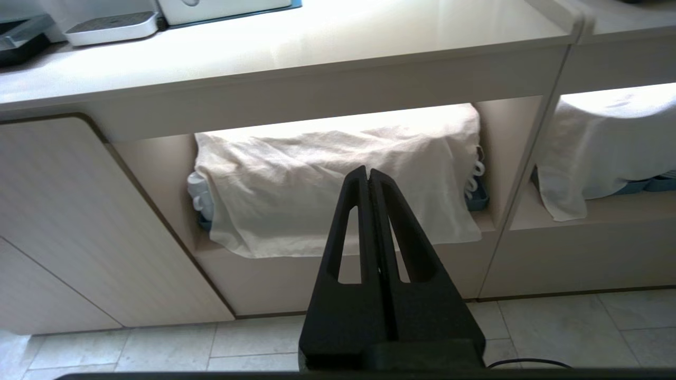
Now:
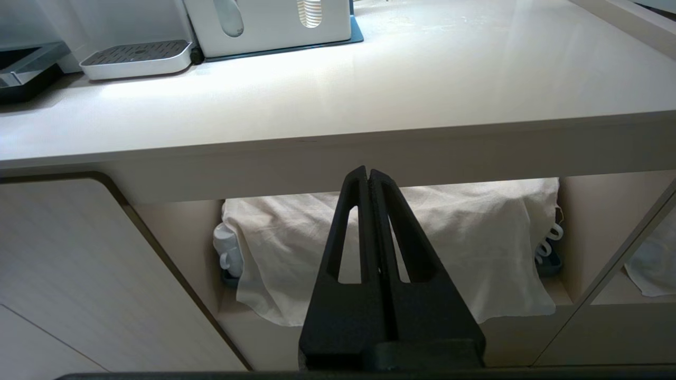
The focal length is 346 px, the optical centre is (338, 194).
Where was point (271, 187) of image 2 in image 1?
[219, 120]
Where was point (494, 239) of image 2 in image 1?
[424, 174]
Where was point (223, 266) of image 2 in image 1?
[196, 208]
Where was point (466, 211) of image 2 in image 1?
[398, 151]
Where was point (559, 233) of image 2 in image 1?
[481, 169]
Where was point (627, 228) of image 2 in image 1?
[520, 153]
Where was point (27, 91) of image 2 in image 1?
[21, 55]
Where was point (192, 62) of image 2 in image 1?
[158, 29]
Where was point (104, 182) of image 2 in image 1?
[87, 121]
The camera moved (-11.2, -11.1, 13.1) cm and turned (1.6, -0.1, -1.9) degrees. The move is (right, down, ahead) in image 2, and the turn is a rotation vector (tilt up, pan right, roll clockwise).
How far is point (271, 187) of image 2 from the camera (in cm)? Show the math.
Match in image 1: (219, 120)
Lens distortion: small
Corrected for the turn = (219, 120) rotated by (-1.6, 0.1, 1.9) degrees = (223, 126)
Disparity in y = 126 − 187 = -61 px
Pixels from centre = 126 − 194 = -68 px
Depth = (focal length × move down − pixels from centre × move ahead) ÷ disparity = (346 × (-11.1) − (-68) × 13.1) ÷ (-61) = (-3840.6 − (-890.8)) ÷ (-61) = -2949.8 ÷ (-61) = 48.4 cm
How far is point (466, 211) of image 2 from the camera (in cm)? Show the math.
Match in image 1: (398, 151)
Lens distortion: small
Corrected for the turn = (398, 151) rotated by (-1.6, 0.1, 1.9) degrees = (400, 163)
Disparity in x = 400 − 466 = -66 px
Pixels from centre = 400 − 338 = 62 px
Depth = (focal length × move right − pixels from centre × move ahead) ÷ disparity = (346 × (-11.2) − 62 × 13.1) ÷ (-66) = (-3875.2 − 812.2) ÷ (-66) = -4687.4 ÷ (-66) = 71.0 cm
